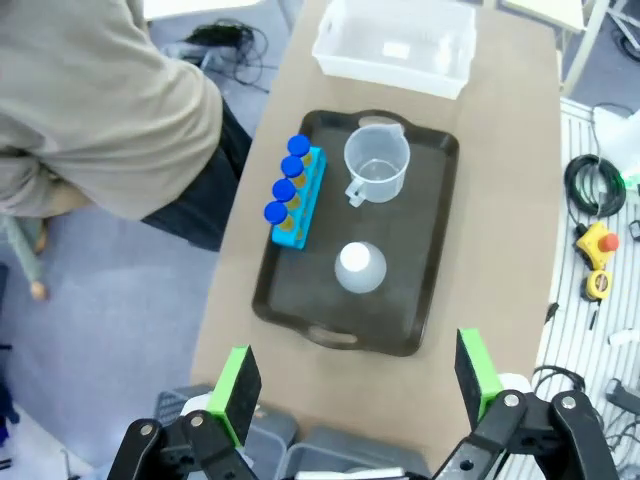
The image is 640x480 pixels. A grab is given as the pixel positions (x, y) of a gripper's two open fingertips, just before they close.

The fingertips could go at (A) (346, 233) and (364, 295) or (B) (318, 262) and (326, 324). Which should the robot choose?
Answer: A

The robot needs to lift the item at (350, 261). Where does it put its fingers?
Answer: [[357, 295], [362, 235]]

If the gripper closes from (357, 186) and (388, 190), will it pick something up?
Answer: No

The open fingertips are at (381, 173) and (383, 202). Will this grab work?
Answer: Yes

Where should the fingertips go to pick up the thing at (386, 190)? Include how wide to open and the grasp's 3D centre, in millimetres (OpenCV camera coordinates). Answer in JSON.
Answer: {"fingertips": [[346, 178], [403, 188]], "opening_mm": 87, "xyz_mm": [78, -94, 535]}

